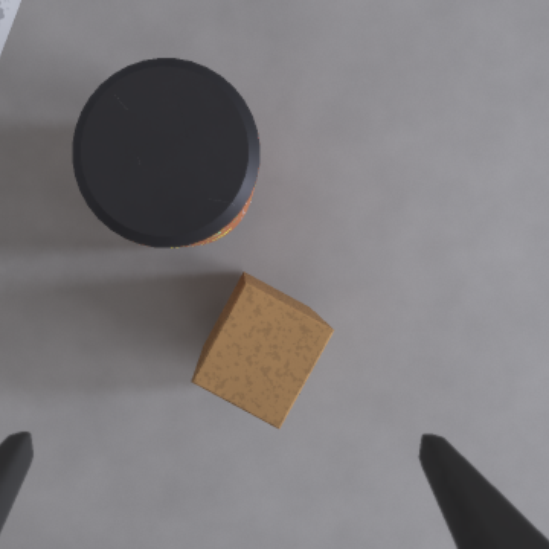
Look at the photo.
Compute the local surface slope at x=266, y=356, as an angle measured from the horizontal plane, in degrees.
0°

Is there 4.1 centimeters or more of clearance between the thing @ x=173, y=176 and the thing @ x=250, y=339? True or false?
false

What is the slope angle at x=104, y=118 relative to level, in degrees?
0°

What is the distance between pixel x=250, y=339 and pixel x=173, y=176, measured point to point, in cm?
7.4 centimeters

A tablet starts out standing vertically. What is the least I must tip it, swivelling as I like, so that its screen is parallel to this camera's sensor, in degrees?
86°

